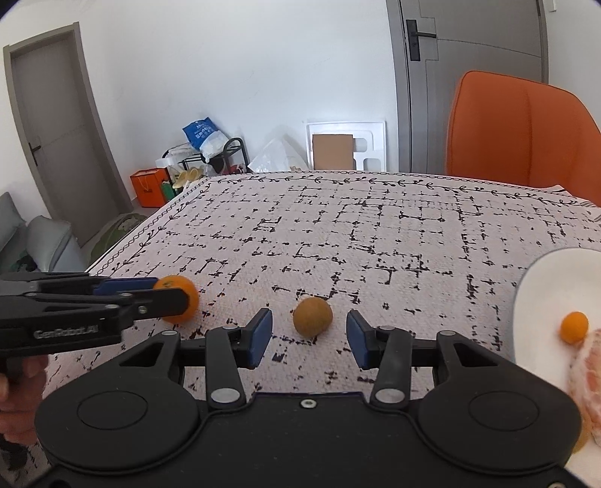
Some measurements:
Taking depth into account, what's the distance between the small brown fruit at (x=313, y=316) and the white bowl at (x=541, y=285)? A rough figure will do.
approx. 17 cm
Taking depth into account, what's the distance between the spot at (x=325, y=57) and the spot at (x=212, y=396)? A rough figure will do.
approx. 165 cm
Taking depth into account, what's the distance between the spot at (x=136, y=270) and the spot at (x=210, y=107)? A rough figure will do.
approx. 179 cm
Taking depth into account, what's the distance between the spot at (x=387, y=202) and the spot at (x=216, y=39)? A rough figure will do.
approx. 179 cm
